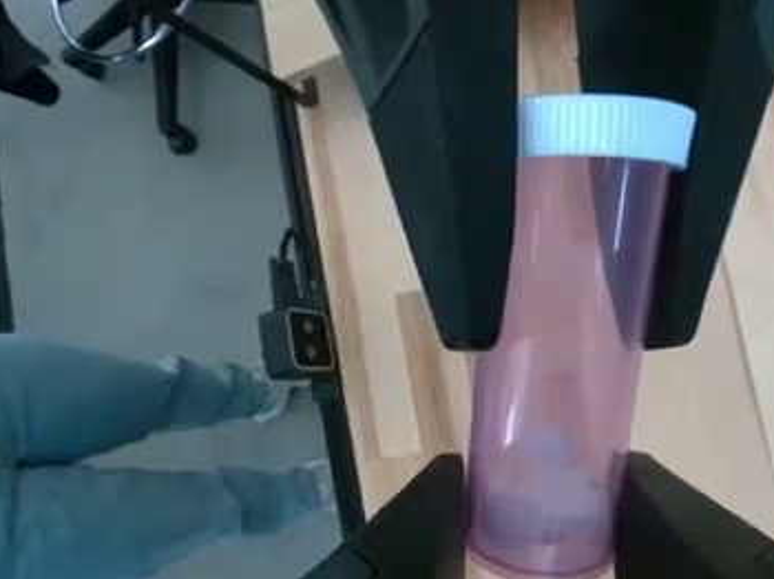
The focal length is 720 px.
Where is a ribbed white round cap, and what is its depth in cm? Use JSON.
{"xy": [618, 127], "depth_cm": 7.9}
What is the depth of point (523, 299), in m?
0.09
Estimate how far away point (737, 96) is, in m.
0.09
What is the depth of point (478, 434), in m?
0.10
